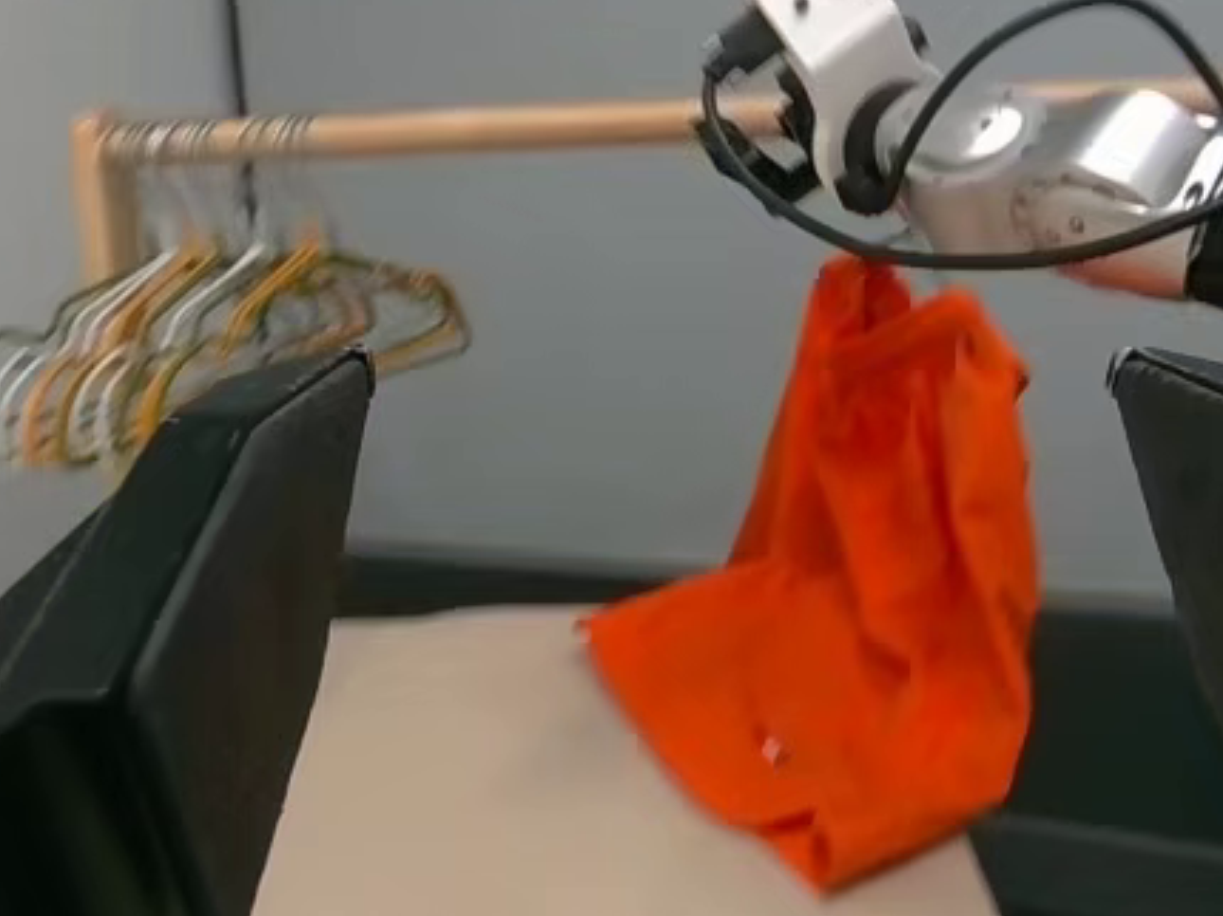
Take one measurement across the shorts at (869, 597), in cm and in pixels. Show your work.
Actual size ≈ 25.8 cm
Opposite edges: (719, 820), (1023, 370)
Size in pixels = sqrt((1023 - 719)^2 + (820 - 370)^2) = 543 px
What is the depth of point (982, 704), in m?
0.506
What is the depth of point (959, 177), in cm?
40.9
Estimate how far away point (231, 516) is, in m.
0.071
